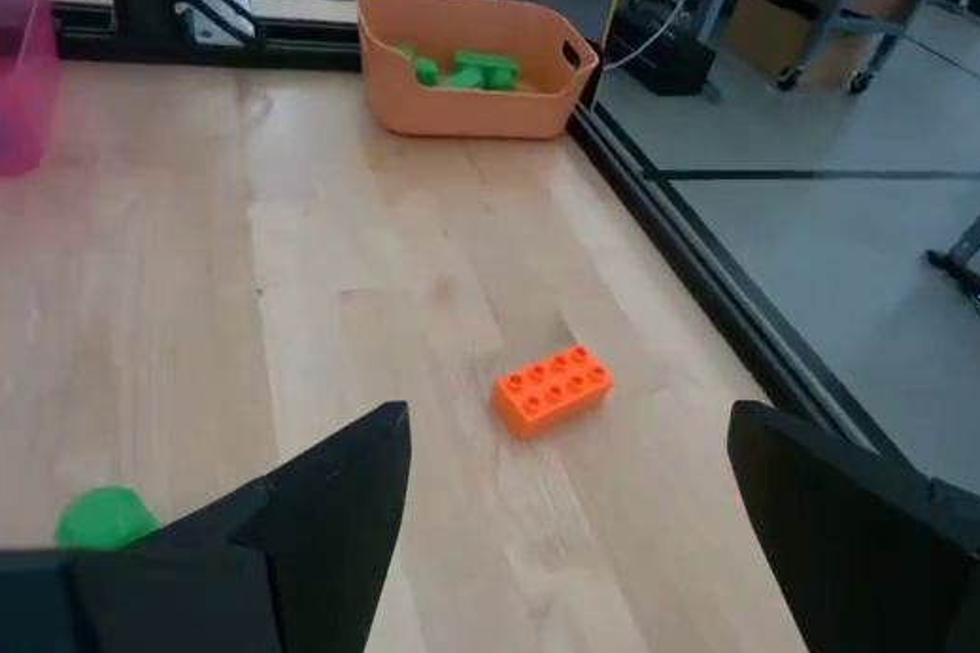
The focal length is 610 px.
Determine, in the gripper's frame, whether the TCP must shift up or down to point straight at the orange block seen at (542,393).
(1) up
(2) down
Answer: (2)
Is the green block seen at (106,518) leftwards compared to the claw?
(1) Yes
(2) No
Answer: (1)
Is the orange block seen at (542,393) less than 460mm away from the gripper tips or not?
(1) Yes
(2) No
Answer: (1)
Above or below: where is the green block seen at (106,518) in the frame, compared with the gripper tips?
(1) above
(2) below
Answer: (2)
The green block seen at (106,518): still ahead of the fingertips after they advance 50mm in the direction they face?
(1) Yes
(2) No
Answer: (1)
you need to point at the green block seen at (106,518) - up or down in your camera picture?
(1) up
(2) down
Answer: (2)
